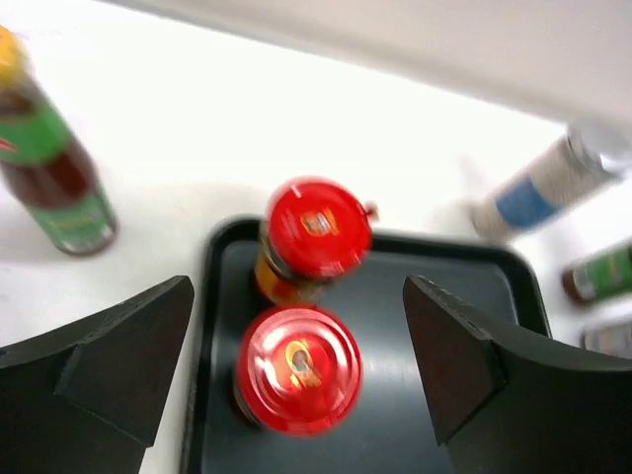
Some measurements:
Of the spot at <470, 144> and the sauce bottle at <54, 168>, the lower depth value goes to the sauce bottle at <54, 168>.
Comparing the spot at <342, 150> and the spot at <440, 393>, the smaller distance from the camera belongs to the spot at <440, 393>.
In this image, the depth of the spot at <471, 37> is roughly 19 inches.
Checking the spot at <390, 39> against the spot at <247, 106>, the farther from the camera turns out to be the spot at <390, 39>.
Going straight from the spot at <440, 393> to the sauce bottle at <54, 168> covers 9 inches.
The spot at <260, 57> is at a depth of 19 inches.
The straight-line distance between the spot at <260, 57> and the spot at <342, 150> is 6 inches.
